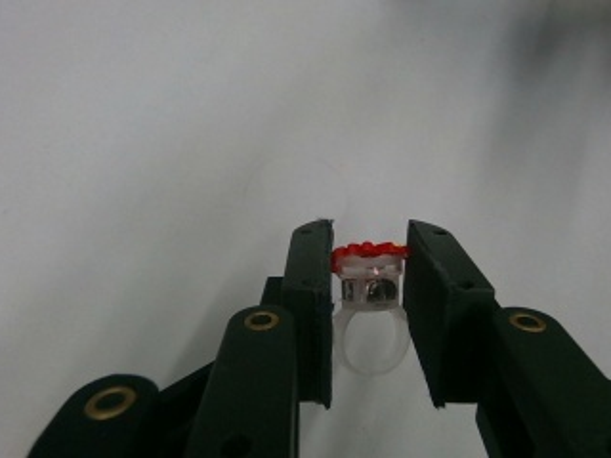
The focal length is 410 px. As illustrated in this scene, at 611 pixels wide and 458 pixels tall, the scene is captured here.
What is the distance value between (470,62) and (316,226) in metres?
0.15

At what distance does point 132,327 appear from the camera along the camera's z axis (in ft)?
0.46

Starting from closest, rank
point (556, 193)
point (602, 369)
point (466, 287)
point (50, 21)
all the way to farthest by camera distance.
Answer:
point (466, 287), point (602, 369), point (556, 193), point (50, 21)

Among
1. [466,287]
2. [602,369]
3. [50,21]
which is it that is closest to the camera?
[466,287]

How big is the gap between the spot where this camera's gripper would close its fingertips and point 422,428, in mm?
63

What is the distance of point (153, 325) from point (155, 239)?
3.1 cm

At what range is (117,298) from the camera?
14.3 cm

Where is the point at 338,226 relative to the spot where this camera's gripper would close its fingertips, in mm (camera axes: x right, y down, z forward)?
(-5, -8, 46)

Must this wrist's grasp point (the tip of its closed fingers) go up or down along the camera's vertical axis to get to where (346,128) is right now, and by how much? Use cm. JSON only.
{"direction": "up", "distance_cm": 5.0}

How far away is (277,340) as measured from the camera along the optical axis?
0.213ft

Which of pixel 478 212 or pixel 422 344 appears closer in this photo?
pixel 422 344

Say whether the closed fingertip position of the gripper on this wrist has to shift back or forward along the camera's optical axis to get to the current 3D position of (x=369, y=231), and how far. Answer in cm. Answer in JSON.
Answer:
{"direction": "forward", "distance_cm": 4.5}

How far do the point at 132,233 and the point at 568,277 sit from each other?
0.16 meters

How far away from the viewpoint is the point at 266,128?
0.17m

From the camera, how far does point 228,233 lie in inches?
6.08

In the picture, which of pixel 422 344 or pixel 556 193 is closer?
pixel 422 344

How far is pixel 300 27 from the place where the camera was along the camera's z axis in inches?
7.93

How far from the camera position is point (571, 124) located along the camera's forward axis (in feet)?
0.61

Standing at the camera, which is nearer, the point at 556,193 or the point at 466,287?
the point at 466,287

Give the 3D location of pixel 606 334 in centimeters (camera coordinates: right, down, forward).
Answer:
(11.0, 3.9, 14.4)

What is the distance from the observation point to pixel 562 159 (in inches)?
6.93

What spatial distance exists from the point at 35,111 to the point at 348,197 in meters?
0.13

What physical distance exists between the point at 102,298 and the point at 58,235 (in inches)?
1.18

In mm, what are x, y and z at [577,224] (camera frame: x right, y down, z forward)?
(112, -2, 163)

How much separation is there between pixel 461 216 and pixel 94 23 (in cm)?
18.6

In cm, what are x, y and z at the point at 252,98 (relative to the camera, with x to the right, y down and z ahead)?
(-2.3, -5.7, 18.2)

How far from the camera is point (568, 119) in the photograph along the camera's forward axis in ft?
0.61
